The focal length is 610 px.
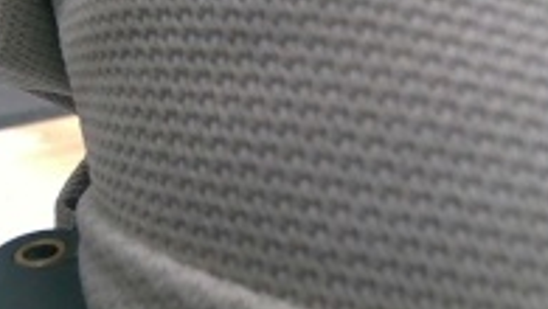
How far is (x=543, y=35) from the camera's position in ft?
0.174

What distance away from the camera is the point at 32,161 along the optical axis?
0.456 m

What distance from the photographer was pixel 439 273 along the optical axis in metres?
0.052

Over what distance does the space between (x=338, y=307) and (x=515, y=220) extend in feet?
0.056

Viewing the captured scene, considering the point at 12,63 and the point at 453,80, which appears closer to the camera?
the point at 453,80

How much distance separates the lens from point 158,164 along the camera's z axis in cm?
6.1

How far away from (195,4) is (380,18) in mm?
18

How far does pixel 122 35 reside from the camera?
62 millimetres

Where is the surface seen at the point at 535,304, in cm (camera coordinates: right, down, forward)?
(2.2, 1.2, 5.0)

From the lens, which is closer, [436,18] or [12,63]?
[436,18]

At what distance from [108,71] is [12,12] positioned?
1.07 inches

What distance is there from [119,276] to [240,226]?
0.051ft

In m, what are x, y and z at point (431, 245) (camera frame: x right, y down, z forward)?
(0.013, 0.008, 0.052)

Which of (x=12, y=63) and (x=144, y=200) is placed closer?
(x=144, y=200)

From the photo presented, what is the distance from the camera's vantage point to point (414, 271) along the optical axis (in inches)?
2.06

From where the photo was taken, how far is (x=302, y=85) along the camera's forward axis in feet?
0.180

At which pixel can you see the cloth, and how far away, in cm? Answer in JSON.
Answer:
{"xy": [394, 125], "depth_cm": 5.3}

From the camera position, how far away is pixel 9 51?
3.46 inches
